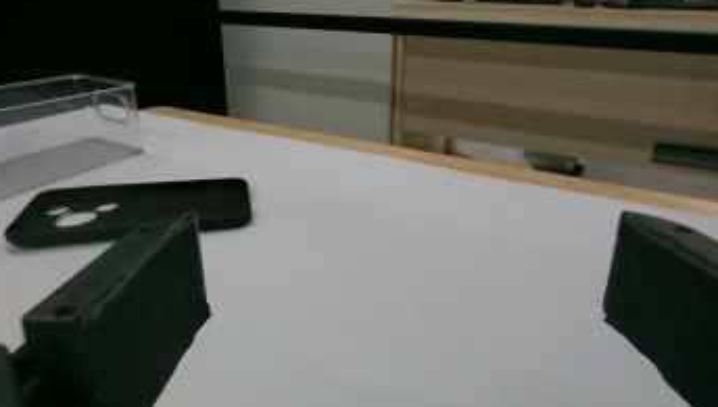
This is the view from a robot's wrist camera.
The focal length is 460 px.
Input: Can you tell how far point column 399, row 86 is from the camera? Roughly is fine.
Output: 1.6 meters
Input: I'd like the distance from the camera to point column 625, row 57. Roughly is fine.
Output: 1.2 meters
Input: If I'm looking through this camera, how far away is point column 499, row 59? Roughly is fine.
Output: 1.4 meters
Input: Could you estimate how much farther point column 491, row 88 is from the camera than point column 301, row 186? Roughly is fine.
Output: 1.0 meters
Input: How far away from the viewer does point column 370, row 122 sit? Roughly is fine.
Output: 1.6 meters
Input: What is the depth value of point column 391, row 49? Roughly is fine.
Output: 1.5 meters
